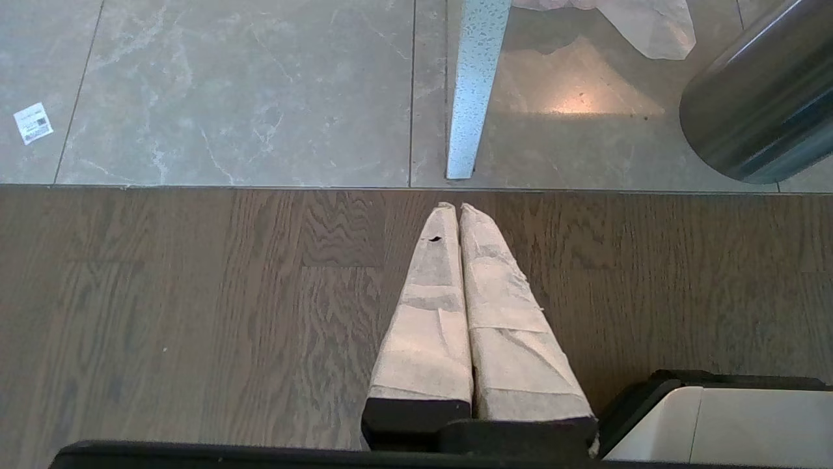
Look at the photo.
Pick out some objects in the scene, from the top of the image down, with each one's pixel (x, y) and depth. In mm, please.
dark metal cylinder: [762, 112]; 592 mm
white paper label: [32, 122]; 767 mm

